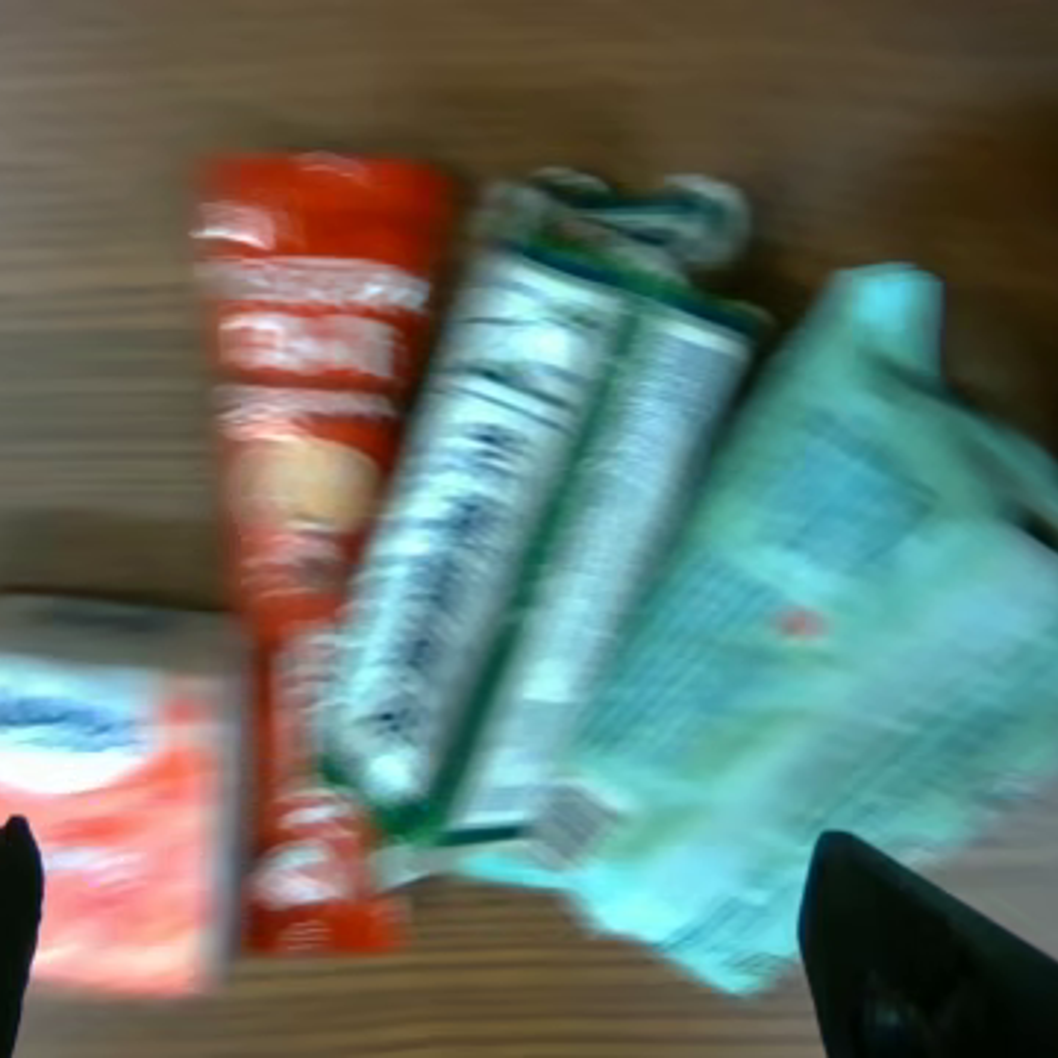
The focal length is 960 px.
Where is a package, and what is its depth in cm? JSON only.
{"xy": [60, 703], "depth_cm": 16.1}
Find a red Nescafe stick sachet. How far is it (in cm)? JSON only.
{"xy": [321, 236], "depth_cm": 15.0}
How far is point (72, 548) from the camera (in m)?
0.178
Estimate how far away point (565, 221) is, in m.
0.151
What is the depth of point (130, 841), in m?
0.171
